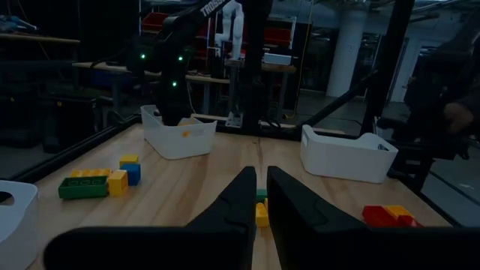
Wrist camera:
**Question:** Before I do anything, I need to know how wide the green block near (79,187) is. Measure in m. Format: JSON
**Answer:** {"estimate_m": 0.033}

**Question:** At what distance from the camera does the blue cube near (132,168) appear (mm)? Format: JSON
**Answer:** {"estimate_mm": 430}

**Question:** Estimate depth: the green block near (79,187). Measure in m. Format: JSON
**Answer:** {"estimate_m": 0.371}

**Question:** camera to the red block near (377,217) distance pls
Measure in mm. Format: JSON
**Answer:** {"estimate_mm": 379}

